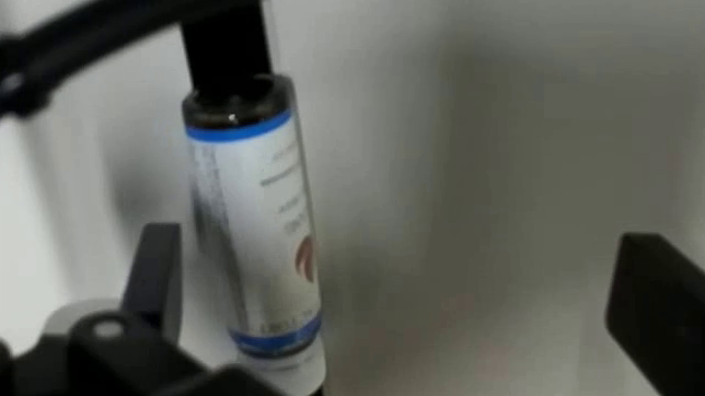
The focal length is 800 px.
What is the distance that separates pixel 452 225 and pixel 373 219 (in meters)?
0.019

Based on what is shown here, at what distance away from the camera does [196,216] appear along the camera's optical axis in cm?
19.1

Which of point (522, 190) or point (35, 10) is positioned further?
point (522, 190)

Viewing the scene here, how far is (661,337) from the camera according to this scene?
150mm

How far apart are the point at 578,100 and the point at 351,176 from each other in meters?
0.054

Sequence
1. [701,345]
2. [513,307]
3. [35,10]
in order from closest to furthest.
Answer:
[701,345]
[35,10]
[513,307]

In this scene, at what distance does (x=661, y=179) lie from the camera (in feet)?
0.654

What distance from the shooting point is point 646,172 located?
19.8cm

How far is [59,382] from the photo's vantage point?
108 mm

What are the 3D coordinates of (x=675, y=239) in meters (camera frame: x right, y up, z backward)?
(0.077, -0.010, -0.207)

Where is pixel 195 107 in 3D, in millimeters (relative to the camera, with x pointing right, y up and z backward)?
(-35, 20, -176)

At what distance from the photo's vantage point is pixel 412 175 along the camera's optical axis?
7.68 inches

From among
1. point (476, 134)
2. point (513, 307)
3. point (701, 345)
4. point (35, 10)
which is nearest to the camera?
point (701, 345)

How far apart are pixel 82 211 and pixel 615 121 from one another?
128 millimetres

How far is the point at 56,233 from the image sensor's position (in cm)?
19.7

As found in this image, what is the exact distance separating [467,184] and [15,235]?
0.113 m

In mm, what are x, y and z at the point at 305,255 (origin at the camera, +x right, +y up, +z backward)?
(-12, -14, -195)

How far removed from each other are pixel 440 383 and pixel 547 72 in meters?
0.090

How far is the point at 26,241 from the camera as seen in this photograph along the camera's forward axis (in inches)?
7.76

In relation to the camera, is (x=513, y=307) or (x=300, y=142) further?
(x=513, y=307)

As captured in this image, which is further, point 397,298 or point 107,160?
point 397,298

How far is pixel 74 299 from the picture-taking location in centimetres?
20.6

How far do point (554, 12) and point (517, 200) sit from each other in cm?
4.6
